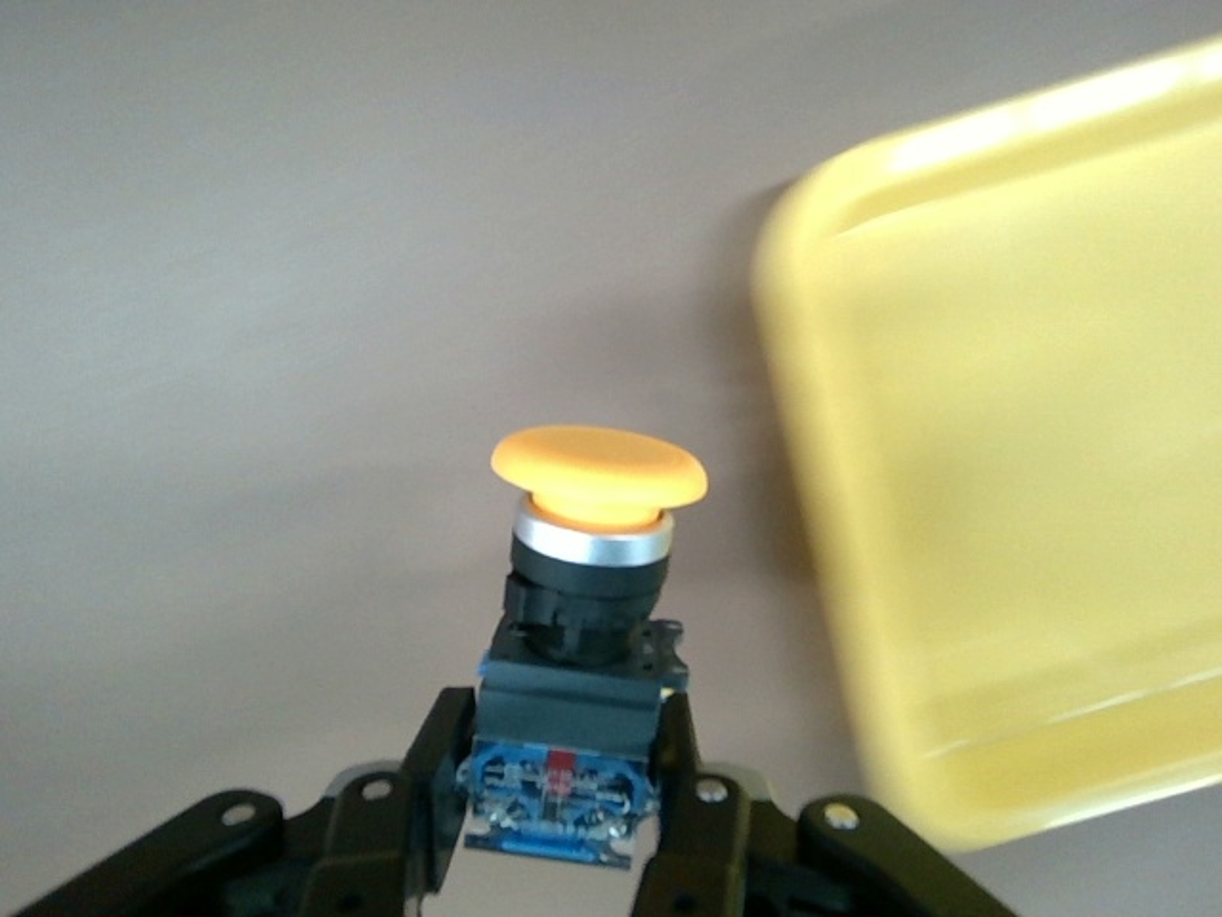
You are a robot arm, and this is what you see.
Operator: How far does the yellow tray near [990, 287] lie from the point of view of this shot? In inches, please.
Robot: About 10.5 in from the camera.
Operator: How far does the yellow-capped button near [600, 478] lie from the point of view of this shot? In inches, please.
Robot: About 5.0 in from the camera.
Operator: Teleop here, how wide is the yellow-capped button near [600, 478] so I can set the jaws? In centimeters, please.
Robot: Somewhere near 3.6 cm.
